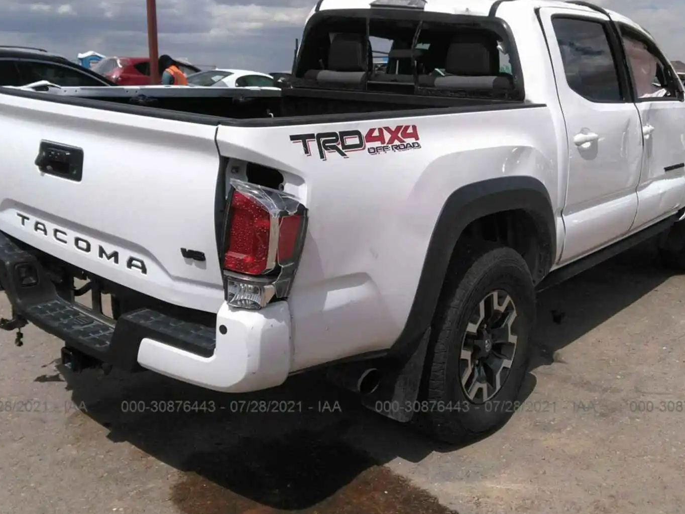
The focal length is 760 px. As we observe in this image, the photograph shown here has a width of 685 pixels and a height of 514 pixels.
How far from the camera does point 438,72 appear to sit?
4274 mm

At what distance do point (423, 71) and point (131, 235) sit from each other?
234 centimetres

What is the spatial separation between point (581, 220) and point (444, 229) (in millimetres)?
1444

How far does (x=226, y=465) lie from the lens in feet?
10.9

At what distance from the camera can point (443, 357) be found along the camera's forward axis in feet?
10.4

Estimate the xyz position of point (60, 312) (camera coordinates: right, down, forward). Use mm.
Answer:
(-1198, 234, 3282)

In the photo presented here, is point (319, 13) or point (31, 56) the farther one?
point (31, 56)

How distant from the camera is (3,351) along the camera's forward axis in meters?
4.46

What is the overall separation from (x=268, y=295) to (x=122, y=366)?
75 cm

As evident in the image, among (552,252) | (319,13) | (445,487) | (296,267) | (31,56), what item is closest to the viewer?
(296,267)

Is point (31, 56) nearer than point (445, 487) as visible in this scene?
No

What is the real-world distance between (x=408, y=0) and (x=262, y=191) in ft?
7.40

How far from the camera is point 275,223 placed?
2372mm

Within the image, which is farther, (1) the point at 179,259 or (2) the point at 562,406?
(2) the point at 562,406

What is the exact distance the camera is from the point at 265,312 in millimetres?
2478

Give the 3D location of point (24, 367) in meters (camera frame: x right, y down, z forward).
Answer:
(-1.74, 0.60, 4.25)

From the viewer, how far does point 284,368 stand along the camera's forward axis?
102 inches

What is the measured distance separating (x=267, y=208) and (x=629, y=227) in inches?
123

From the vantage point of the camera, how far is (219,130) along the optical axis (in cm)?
240

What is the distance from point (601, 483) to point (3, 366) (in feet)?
10.3

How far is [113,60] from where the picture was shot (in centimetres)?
1889

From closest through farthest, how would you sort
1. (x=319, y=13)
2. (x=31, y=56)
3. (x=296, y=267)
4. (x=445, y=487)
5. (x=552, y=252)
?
(x=296, y=267)
(x=445, y=487)
(x=552, y=252)
(x=319, y=13)
(x=31, y=56)

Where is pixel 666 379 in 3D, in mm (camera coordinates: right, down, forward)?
(1813, 684, 4235)
